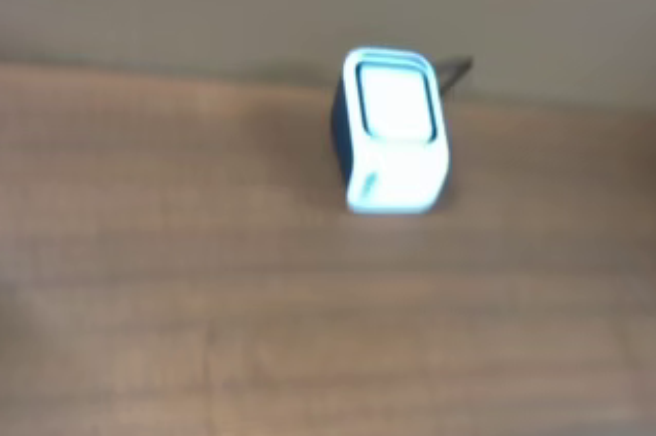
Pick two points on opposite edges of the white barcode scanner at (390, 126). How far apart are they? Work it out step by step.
Actual size: about 14.5 cm
Endpoints: (390, 50), (390, 212)
Size in the image = 212 - 50 = 162 px
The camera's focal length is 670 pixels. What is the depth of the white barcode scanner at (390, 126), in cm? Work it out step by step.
Depth = focal length * actual size / size in the image = 670 * 14.5 / 162 = 60.0 cm
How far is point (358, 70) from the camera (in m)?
0.582
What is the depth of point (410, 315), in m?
0.560
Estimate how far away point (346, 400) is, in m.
0.502
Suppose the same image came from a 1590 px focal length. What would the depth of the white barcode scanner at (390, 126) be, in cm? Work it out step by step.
Depth = focal length * actual size / size in the image = 1590 * 14.5 / 162 = 142.3 cm
